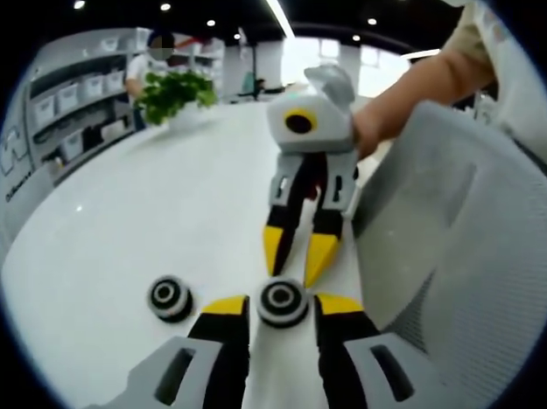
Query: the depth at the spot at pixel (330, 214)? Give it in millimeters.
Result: 148 mm.
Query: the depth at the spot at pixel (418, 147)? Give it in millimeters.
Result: 164 mm.
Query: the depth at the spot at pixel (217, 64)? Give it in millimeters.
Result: 3045 mm.
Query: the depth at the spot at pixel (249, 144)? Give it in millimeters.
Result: 478 mm.
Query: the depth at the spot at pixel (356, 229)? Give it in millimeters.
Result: 245 mm.
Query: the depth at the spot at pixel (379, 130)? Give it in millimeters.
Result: 212 mm.
